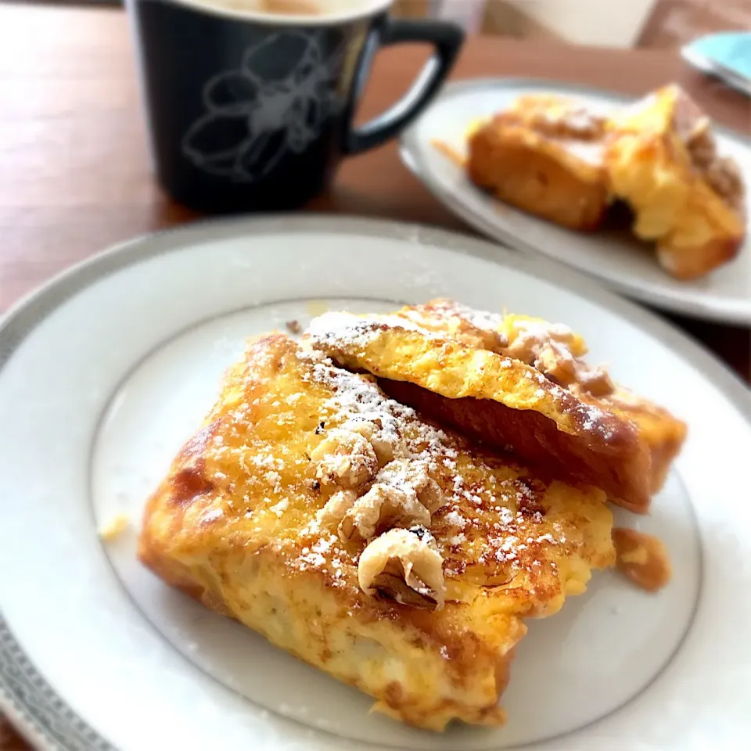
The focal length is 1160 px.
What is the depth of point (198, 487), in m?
0.29
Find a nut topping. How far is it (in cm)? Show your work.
Location: (382, 512)
Edges: (339, 526), (419, 501)
Apparent span = √((419 − 339)² + (526 − 501)²) = 84 px
True span ≈ 2.0 cm
Distance from the camera = focal length × true span ÷ apparent span = 1160 × 2.0 ÷ 84 = 27.6 cm
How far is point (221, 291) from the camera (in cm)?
36.0
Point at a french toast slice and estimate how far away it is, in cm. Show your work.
Location: (370, 537)
Edges: (178, 455), (554, 612)
Apparent span = √((554 − 178)² + (612 − 455)²) = 407 px
True span ≈ 10.0 cm
Distance from the camera = focal length × true span ÷ apparent span = 1160 × 10.0 ÷ 407 = 28.5 cm
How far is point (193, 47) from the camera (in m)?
0.36
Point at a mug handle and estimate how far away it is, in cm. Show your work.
Location: (421, 85)
Edges: (360, 152), (441, 21)
Apparent span = √((441 − 360)² + (152 − 21)²) = 154 px
True span ≈ 5.6 cm
Distance from the camera = focal length × true span ÷ apparent span = 1160 × 5.6 ÷ 154 = 42.2 cm
